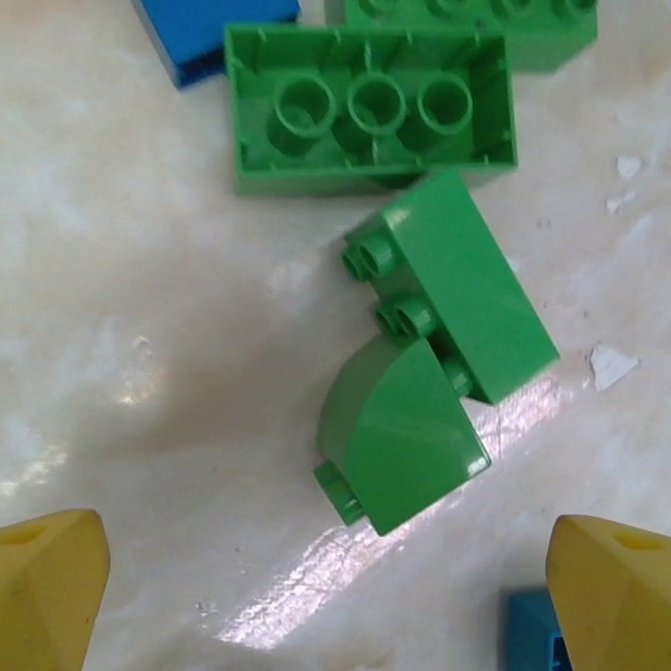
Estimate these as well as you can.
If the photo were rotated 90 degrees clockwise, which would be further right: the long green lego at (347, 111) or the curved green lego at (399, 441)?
The long green lego
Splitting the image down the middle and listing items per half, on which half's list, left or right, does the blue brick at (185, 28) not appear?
Right
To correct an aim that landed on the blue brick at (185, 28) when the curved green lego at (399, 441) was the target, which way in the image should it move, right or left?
Right
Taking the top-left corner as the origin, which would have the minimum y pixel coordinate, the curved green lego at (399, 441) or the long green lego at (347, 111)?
The long green lego
